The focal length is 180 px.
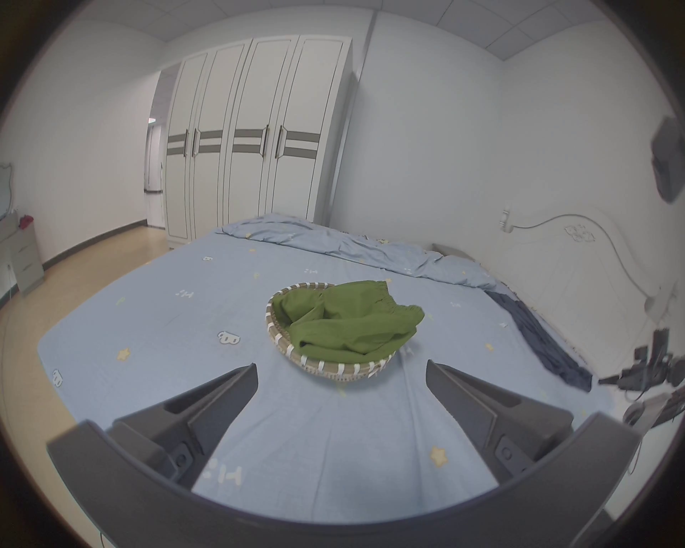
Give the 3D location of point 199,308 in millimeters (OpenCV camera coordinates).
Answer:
(-362, 87, 393)

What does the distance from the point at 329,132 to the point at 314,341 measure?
4.615 ft

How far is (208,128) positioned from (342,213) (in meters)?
1.47

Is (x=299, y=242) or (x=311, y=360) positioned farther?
(x=299, y=242)

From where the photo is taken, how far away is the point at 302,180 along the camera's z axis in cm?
124.9

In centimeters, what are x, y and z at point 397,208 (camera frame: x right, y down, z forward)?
(56.1, -66.0, 176.9)

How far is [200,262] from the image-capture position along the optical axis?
0.59m

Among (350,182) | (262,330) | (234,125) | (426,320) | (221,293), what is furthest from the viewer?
(350,182)

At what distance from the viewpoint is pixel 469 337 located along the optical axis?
20.03 inches

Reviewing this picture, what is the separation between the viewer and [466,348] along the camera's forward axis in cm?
45.7

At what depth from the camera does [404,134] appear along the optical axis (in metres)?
1.46

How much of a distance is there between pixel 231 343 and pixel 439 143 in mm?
2166

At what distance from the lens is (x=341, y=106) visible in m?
1.23

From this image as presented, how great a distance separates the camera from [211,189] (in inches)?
50.49

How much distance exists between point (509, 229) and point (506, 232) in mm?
39

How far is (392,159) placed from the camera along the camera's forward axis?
1.57 meters

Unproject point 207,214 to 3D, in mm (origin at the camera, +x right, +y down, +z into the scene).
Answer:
(-1202, -532, 1380)

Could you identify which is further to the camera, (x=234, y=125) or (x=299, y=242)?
(x=234, y=125)

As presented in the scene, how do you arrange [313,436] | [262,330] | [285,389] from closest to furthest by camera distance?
[313,436], [285,389], [262,330]

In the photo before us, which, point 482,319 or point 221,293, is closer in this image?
point 221,293

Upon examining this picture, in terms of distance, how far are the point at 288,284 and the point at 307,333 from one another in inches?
13.65

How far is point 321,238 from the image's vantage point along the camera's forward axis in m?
0.93

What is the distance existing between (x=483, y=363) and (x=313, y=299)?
0.50 m
